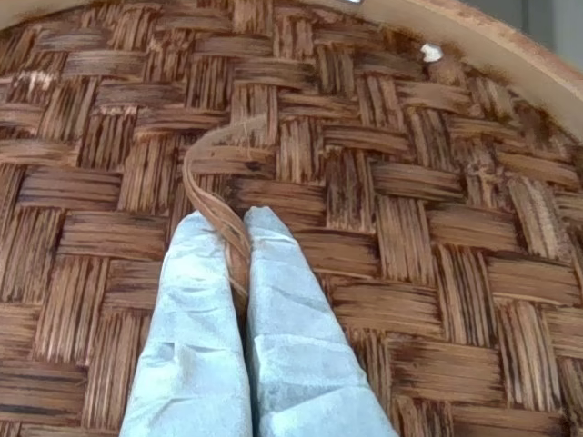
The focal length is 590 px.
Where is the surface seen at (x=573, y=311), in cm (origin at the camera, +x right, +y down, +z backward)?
(7.0, 2.4, -16.5)

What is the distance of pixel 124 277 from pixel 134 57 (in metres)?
0.08

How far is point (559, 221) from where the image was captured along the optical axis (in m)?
0.18

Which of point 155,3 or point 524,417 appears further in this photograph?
point 155,3

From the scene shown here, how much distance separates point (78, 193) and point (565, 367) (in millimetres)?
133

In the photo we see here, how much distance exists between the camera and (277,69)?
19.8 cm

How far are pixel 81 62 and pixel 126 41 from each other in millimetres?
18

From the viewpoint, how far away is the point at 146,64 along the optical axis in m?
0.19

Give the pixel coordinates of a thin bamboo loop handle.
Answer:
[231,228]

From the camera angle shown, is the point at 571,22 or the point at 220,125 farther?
the point at 571,22

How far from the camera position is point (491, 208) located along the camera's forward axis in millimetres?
180

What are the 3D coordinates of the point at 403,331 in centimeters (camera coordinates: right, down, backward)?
(2.7, 2.8, -15.4)

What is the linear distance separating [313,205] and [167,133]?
0.05 meters

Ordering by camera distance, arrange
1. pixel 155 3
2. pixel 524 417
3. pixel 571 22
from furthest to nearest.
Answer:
pixel 571 22, pixel 155 3, pixel 524 417

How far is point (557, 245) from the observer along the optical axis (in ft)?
0.58

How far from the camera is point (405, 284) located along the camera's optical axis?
161mm

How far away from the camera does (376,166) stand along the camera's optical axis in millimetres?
183

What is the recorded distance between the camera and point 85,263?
0.15 metres
